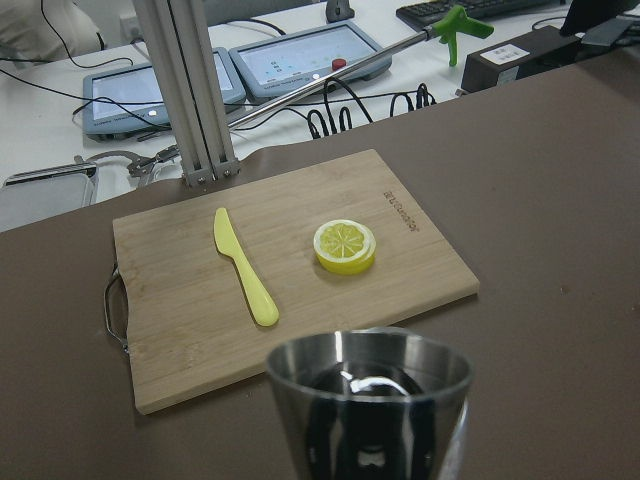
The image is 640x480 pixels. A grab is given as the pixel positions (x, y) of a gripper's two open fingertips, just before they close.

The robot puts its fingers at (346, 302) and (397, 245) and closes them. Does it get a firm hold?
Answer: No

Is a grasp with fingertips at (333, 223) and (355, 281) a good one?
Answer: Yes

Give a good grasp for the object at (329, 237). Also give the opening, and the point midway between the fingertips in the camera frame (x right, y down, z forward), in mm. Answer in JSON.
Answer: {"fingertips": [[305, 251], [384, 251]], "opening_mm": 81, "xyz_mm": [25, 9, 479]}

